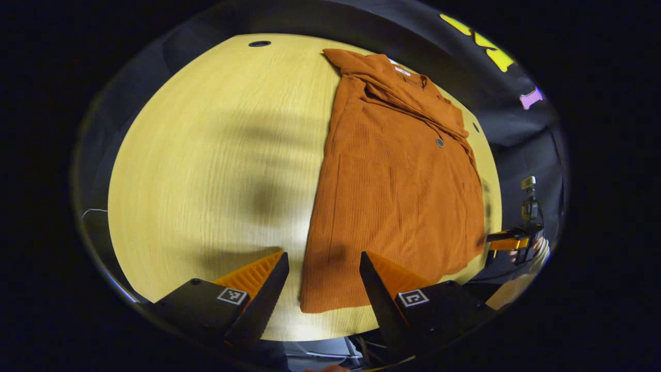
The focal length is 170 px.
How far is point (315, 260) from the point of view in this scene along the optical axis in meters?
0.159

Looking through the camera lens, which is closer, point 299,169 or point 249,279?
point 249,279

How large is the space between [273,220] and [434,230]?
232 millimetres

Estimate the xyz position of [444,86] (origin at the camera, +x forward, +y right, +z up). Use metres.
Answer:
(0.384, 0.436, 0.449)

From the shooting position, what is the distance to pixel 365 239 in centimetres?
17.6

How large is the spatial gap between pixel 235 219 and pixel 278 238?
0.052m

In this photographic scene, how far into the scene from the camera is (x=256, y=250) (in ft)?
0.493

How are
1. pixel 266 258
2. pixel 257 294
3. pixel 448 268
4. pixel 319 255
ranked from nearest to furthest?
pixel 257 294
pixel 266 258
pixel 319 255
pixel 448 268

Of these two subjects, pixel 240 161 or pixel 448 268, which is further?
pixel 448 268

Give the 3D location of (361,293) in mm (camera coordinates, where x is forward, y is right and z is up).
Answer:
(163, 39, -143)

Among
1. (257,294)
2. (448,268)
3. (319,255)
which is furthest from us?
(448,268)

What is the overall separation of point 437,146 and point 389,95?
0.469 ft

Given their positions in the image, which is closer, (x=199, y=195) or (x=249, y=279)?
(x=249, y=279)

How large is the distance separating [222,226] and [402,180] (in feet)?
0.755

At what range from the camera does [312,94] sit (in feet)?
0.674

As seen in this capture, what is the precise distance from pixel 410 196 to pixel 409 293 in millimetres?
168

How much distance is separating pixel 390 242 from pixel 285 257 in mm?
125

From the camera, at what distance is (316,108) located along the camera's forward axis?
0.201 meters

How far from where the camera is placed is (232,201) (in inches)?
6.06

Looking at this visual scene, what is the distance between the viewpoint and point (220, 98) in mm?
166

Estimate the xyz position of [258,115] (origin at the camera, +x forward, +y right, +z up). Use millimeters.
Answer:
(178, -90, 109)

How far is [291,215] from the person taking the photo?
167 mm

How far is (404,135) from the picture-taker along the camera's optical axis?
9.11 inches
